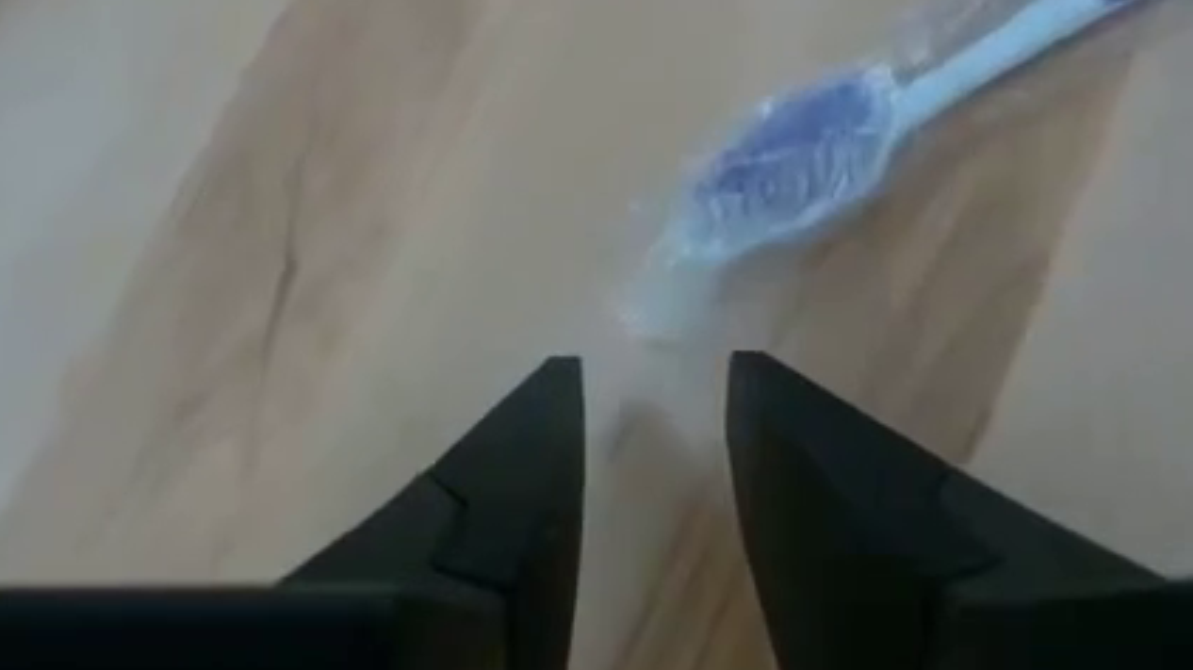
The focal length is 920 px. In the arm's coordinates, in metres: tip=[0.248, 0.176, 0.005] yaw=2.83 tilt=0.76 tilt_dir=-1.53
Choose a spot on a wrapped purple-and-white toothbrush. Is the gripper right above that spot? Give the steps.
Wrapped purple-and-white toothbrush: pixel (801, 154)
Going straight down, the gripper lands at: (687, 389)
Gap right in the picture ≈ 0.017 m
Gap up in the picture ≈ 0.032 m
Picture right, in the arm's axes = (cos(yaw), sin(yaw)) = (cos(2.83), sin(2.83)) = (-0.952, 0.307)
Picture up, in the arm's axes = (-sin(yaw), cos(yaw)) = (-0.307, -0.952)
Move = gap right × picture right + gap up × picture up = 0.017 × (-0.952, 0.307) + 0.032 × (-0.307, -0.952) = (-0.026, -0.025) m
Target = tip + move = (0.248, 0.176) + (-0.026, -0.025) = (0.222, 0.151) m
Length of the move = √((-0.026)² + (-0.025)²) = 0.036 m
Lined up (within 0.02 m)? 0.036 ≥ 0.02, so no
